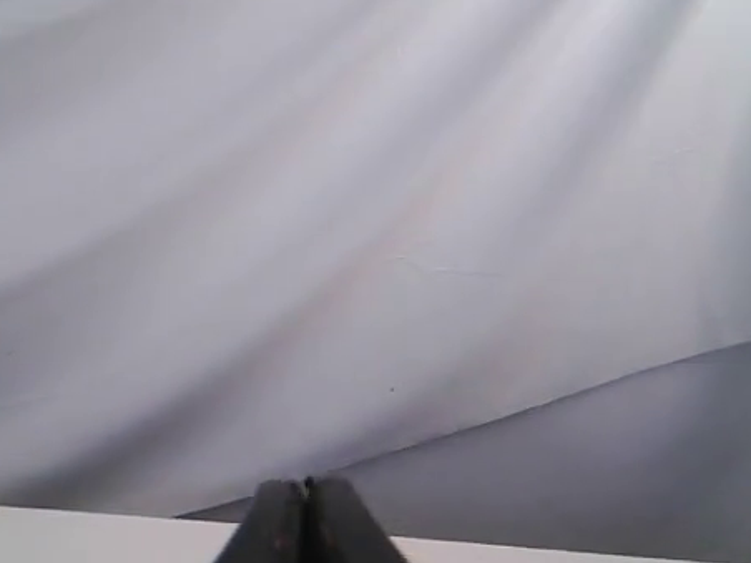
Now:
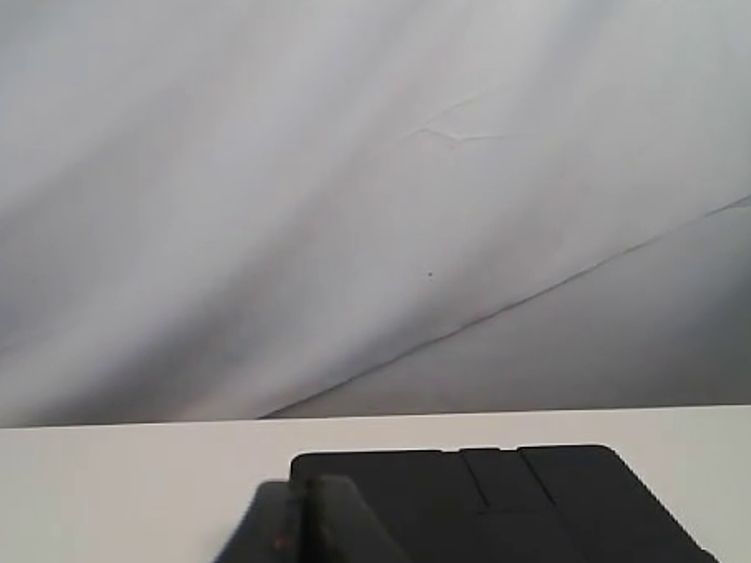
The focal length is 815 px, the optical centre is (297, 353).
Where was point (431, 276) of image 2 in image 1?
[394, 394]
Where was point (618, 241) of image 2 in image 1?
[572, 382]
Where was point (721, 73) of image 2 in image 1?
[675, 242]
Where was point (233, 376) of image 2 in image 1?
[191, 469]
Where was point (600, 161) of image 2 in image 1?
[560, 307]
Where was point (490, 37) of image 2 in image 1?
[470, 184]
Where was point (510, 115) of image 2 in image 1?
[482, 255]
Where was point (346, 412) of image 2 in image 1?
hidden
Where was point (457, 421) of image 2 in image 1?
[408, 543]
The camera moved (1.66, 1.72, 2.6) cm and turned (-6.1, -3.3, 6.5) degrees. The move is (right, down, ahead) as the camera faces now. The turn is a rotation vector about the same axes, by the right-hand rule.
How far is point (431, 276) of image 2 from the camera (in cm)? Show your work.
In image 1: (394, 394)
Lens distortion: small
With the camera's turn undone = (394, 394) rotated by (6.1, 3.3, -6.5) degrees = (441, 293)
Shift in y = 293 - 276 = 17 px
Pixels from centre = 293 - 353 = -60 px
Depth = (focal length × move down - pixels from centre × move ahead) / shift = (815 × 1.72 - (-60) × 2.6) / 17 = (1401.8 - (-156)) / 17 = 1557.8 / 17 = 91.6 cm
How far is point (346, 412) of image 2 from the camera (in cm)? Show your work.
In image 1: hidden, so can't triangulate
Depth by eye ≈ 99.5 cm
